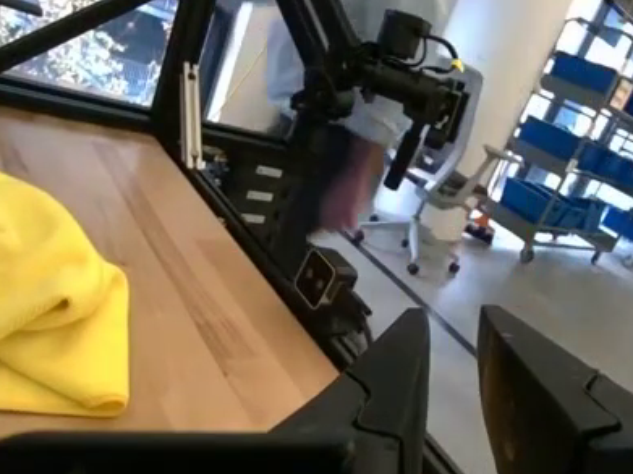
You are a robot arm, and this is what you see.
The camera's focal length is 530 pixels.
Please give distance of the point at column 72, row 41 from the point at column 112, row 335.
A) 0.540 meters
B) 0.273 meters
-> A)
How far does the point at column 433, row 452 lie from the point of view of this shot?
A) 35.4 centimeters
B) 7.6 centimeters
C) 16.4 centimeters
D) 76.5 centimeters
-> A)
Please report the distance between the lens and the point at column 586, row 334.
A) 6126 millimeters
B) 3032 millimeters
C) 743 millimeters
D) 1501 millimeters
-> B)
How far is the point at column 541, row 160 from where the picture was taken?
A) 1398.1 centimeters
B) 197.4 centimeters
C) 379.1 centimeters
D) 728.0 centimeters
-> C)
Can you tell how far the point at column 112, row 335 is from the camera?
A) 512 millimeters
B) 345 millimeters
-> B)
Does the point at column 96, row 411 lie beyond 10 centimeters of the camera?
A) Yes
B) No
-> A)
